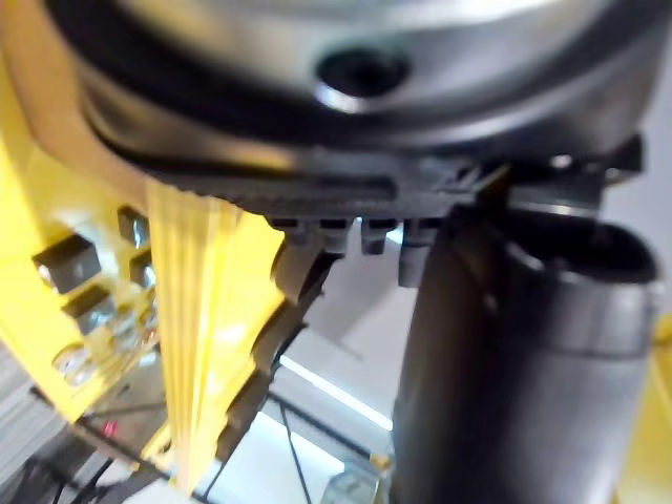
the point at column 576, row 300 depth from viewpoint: 4.4 cm
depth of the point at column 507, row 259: 4.7 cm
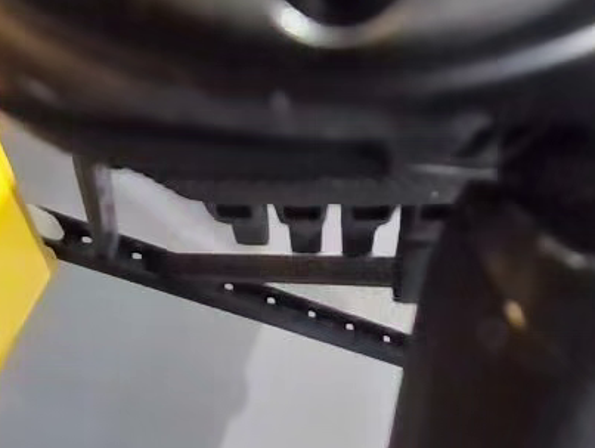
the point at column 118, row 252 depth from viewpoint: 52.5 cm
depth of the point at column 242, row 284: 51.5 cm
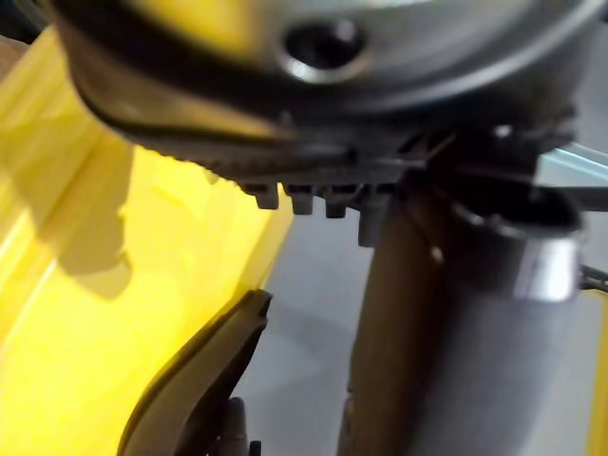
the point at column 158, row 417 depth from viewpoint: 11.2 cm
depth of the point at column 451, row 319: 4.7 cm
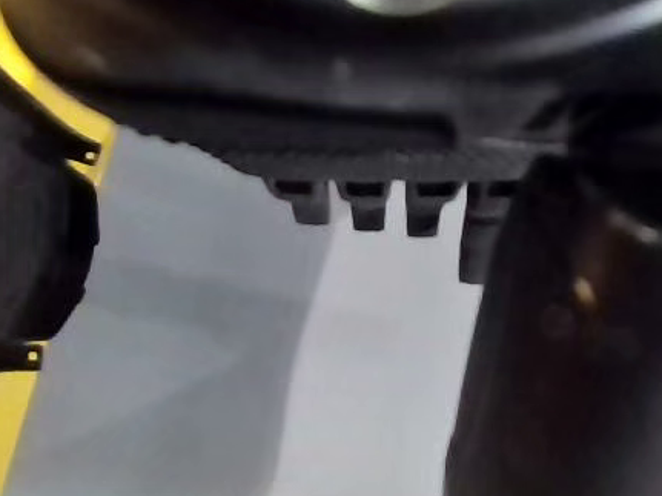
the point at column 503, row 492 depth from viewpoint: 5.4 cm
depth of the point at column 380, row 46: 4.8 cm
